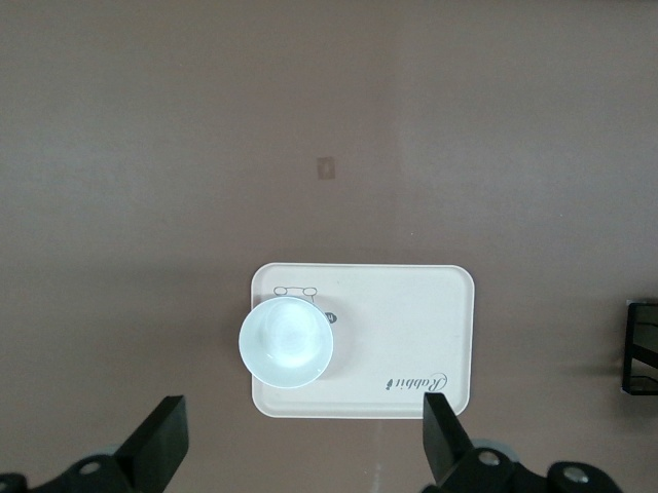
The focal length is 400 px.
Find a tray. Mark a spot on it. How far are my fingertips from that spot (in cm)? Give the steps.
Where the fingertips would meet: pixel (307, 401), depth ≈ 16.4 cm
Tray: pixel (401, 318), depth ≈ 55.7 cm
Forward = object depth - fingertip depth = 55.7 - 16.4 = 39.3 cm
Right of the fingertips ≈ 10.7 cm
Down from the fingertips ≈ 3.3 cm
Distance = √(forward² + right² + down²) = √(39.3² + 10.7² + 3.3²) = 40.9 cm
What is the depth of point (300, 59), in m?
0.53
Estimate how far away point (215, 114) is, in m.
0.53
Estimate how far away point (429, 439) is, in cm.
14.1
